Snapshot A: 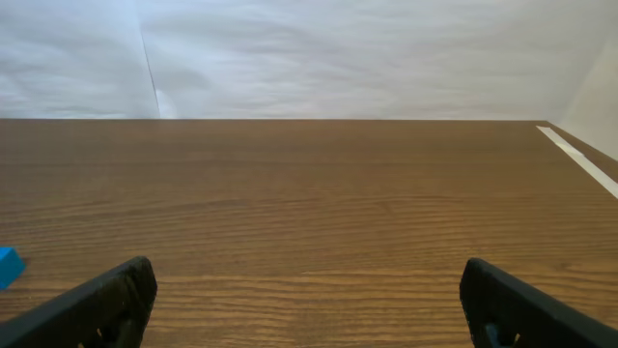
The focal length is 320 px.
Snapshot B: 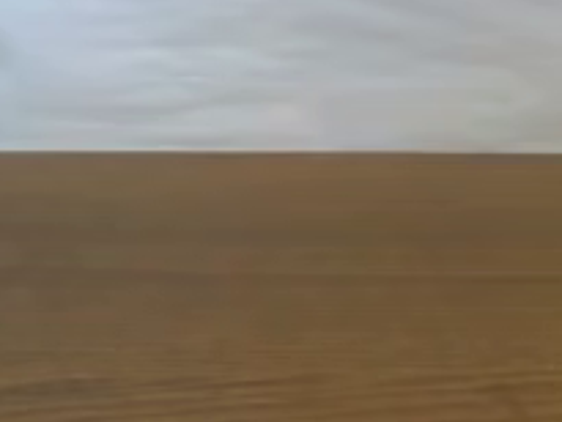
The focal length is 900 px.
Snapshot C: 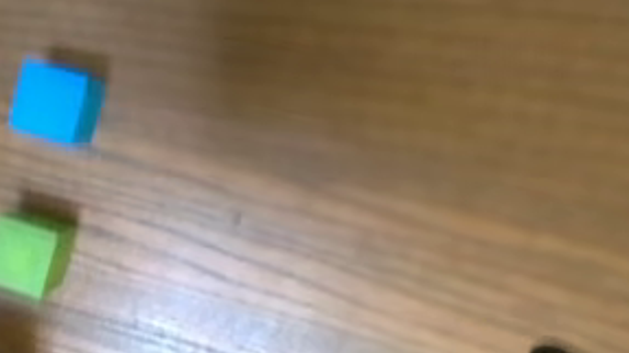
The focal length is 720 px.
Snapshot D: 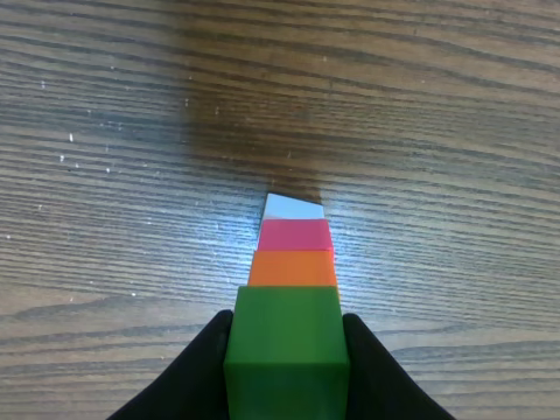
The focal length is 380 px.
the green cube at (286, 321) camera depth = 8.5 cm.
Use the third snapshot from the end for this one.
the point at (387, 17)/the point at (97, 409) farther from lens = The point at (387, 17).
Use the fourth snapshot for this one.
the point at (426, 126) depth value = 16.3 cm.
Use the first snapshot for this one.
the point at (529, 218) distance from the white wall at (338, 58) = 38.8 cm.
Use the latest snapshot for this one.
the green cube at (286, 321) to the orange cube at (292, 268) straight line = 2.2 cm.
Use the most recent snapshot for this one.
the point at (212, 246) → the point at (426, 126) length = 11.2 cm.
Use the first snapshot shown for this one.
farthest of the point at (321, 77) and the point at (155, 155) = The point at (321, 77).
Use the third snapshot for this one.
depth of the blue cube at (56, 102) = 26.4 cm.
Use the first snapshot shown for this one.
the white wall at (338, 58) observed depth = 56.8 cm.
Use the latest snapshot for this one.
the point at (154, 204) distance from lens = 17.9 cm.
